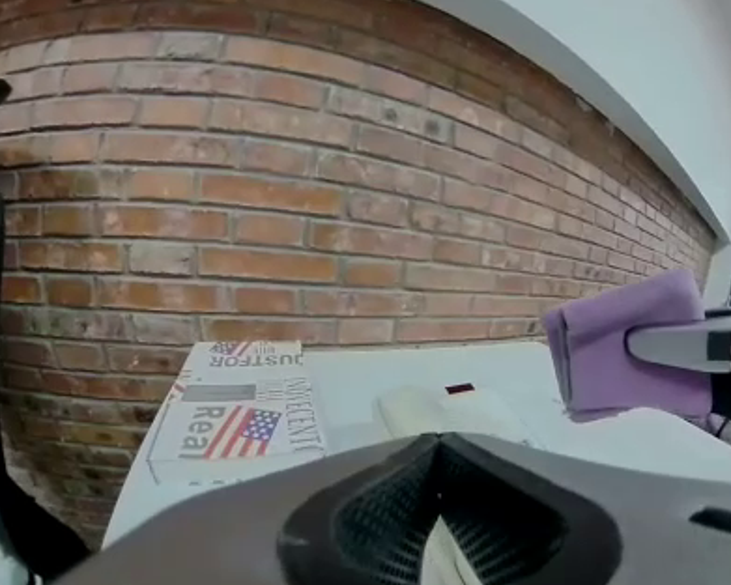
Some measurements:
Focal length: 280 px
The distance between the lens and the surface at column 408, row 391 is 10.5 in.
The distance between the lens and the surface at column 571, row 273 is 26.8 in.
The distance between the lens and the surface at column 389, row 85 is 17.8 in.
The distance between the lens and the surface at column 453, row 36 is 17.5 in.
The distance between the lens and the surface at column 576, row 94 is 21.3 in.
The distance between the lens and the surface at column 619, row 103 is 17.7 in.
